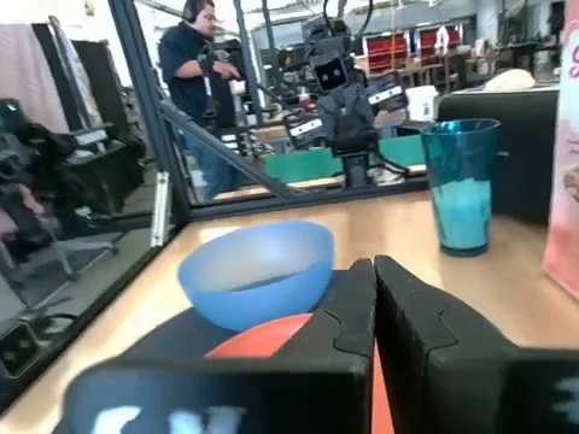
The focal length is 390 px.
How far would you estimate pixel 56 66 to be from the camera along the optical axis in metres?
3.191

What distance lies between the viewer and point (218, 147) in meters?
0.770

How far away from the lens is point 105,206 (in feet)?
2.891

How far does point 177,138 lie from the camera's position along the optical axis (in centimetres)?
77.7

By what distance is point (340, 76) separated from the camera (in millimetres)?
575

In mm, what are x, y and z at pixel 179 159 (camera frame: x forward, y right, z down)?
(792, -216, -114)

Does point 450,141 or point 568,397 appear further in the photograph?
point 450,141

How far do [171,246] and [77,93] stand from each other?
10.440 ft

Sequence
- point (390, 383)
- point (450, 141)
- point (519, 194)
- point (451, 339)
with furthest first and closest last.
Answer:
point (519, 194), point (450, 141), point (390, 383), point (451, 339)

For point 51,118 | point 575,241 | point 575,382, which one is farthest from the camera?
point 51,118

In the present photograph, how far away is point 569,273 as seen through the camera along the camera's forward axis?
350 mm

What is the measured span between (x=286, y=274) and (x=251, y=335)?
6.31 inches

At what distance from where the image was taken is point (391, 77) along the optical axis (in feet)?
1.846

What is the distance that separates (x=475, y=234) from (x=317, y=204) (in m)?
0.366

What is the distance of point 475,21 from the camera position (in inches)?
168.45

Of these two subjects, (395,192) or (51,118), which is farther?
(51,118)

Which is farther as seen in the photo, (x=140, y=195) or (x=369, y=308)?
(x=140, y=195)

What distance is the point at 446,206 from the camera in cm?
45.9

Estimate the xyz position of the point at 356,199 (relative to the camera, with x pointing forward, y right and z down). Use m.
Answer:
(0.764, 0.134, -0.035)

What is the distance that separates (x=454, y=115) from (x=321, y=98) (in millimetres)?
208

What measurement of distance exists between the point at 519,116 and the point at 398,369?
1.704ft

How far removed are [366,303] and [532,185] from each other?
525 mm

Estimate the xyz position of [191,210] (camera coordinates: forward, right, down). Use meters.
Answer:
(0.840, -0.204, -0.014)
